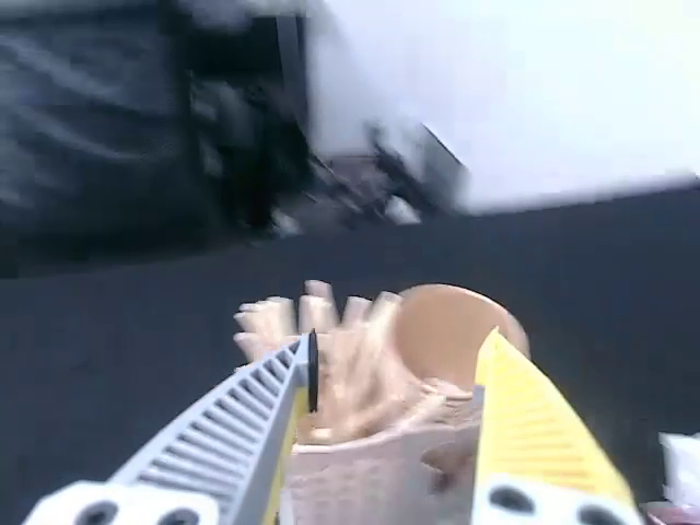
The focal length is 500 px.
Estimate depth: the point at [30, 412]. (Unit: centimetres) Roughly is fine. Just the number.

44

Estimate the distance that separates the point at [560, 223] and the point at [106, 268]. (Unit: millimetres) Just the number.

577

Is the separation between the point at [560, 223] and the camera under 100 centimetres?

yes

